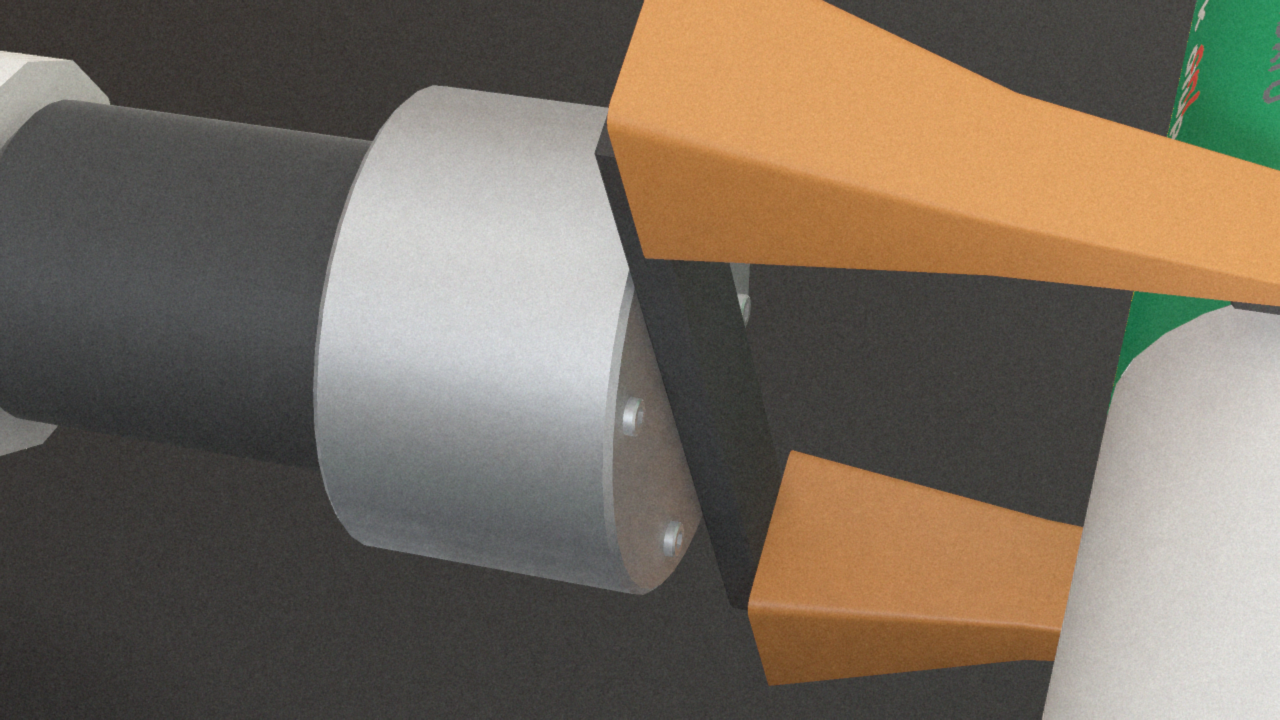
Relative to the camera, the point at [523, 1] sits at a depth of 0.654 m.
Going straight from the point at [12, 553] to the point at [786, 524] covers 0.155 m.
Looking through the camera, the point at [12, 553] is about 0.480 m away.
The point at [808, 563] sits 0.399 m from the camera.
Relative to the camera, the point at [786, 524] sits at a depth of 0.403 m.
